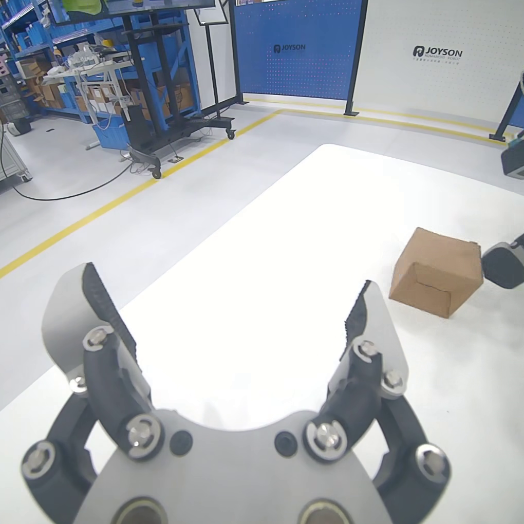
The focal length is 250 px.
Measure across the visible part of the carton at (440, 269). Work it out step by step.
Physical span ~ 10.9 cm
Edges: (426, 312), (451, 237)
Span in pixels = sqrt((451 - 426)**2 + (312 - 237)**2) = 79 px
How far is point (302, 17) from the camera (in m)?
2.347
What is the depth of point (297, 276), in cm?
40.0
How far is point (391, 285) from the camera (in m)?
0.368
